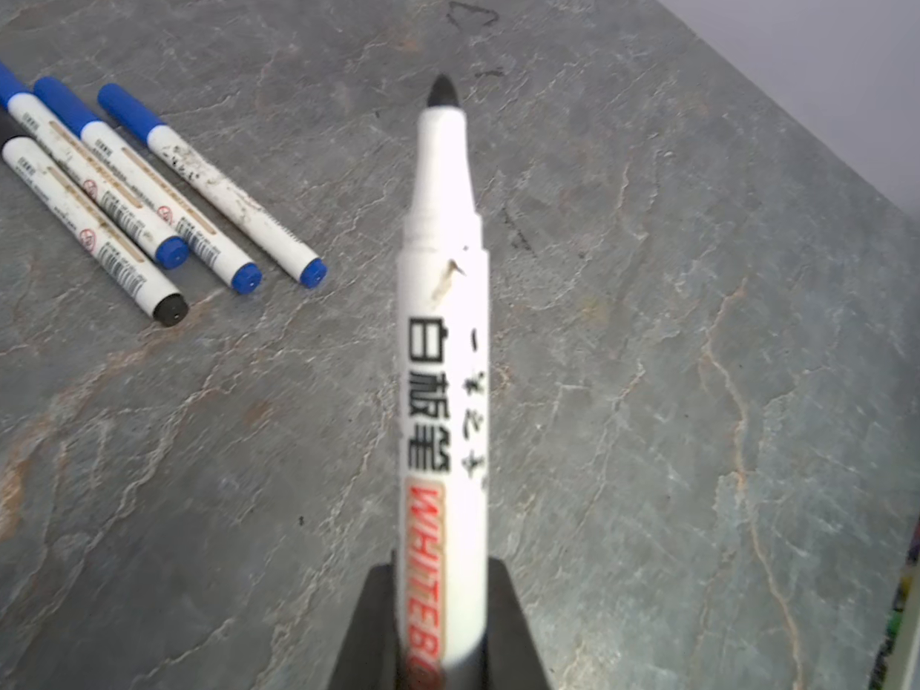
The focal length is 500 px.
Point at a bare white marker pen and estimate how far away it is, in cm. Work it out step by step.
Position in the image: (443, 266)
Edge pixels: (399, 419), (486, 419)
Size in the image = 486 − 399 = 87 px
True size ≈ 1.2 cm
Depth = focal length × true size / size in the image = 500 × 1.2 / 87 = 6.9 cm
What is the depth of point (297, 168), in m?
0.266
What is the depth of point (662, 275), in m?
0.304
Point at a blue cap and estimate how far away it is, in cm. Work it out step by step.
Position in the image: (136, 118)
Edge pixels: (101, 88), (151, 130)
Size in the image = √((151 − 101)² + (130 − 88)²) = 65 px
True size ≈ 3.3 cm
Depth = focal length × true size / size in the image = 500 × 3.3 / 65 = 25.4 cm
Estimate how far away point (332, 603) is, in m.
0.174
